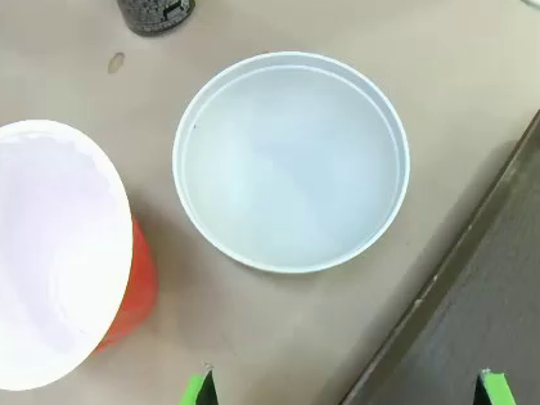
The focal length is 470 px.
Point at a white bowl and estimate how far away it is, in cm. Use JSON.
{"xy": [292, 166], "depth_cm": 26.2}
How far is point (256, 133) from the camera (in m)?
0.258
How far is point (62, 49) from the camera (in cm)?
25.8
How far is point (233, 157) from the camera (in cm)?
25.4
